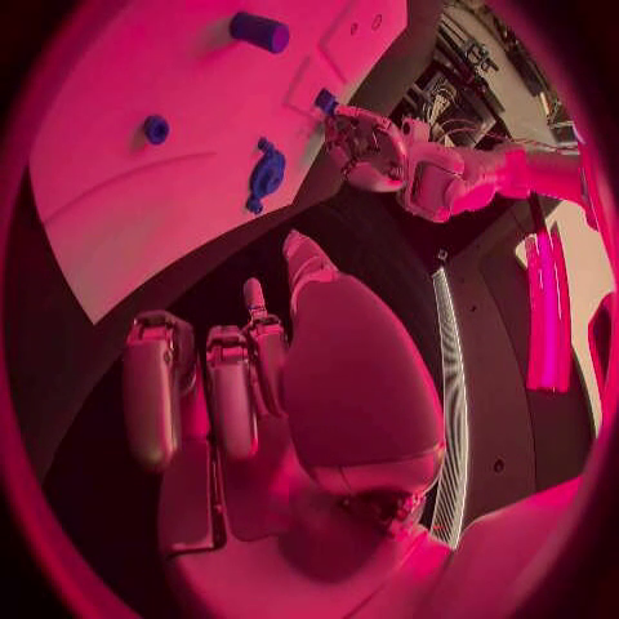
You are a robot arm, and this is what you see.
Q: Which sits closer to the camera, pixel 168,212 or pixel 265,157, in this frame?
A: pixel 168,212
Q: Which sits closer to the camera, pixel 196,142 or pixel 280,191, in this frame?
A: pixel 196,142
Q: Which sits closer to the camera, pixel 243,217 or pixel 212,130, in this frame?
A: pixel 212,130
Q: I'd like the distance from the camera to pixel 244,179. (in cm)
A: about 18.9 cm
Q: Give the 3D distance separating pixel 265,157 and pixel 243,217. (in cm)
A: about 8.7 cm
